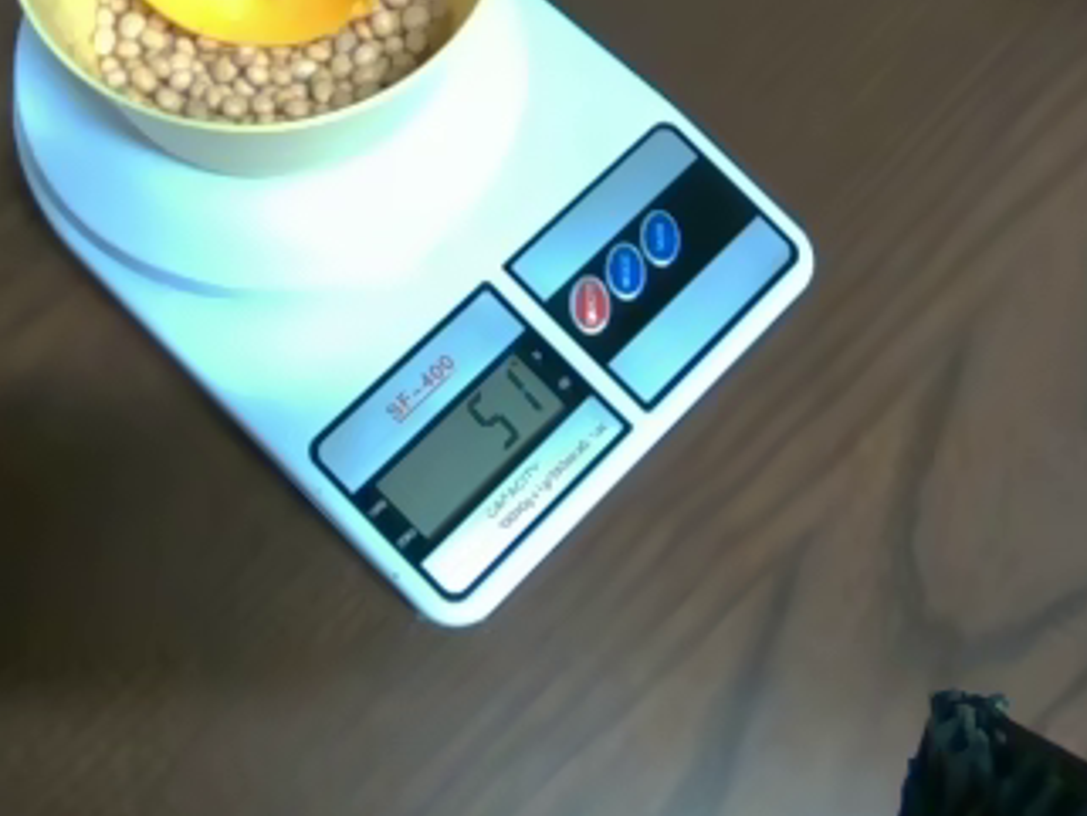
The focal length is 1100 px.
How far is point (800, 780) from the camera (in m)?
0.276
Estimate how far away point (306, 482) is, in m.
0.278
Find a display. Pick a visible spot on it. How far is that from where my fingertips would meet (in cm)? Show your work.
Where the fingertips would meet: pixel (389, 777), depth ≈ 9.5 cm
Display: pixel (509, 408), depth ≈ 28.8 cm
Ahead = object depth - fingertip depth = 28.8 - 9.5 = 19.3 cm
Right of the fingertips ≈ 2.9 cm
Down from the fingertips ≈ -2.9 cm
Distance = sqrt(ahead^2 + right^2 + down^2) = sqrt(19.3^2 + 2.9^2 + (-2.9)^2) = 19.7 cm
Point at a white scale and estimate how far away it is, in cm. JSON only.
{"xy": [455, 313], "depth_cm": 29.3}
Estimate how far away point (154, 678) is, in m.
0.281
